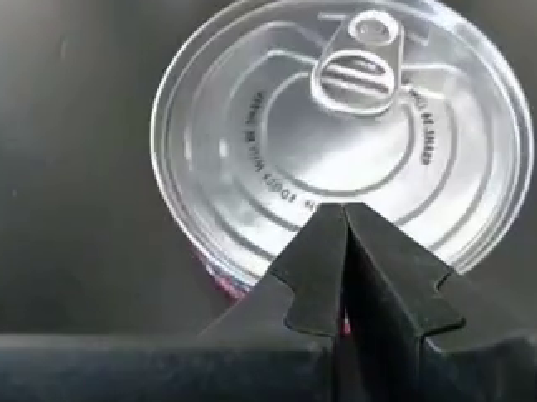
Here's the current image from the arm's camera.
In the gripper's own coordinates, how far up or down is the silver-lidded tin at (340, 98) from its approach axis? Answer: 0.021 metres up.
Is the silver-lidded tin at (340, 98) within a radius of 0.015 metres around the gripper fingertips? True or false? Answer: False.
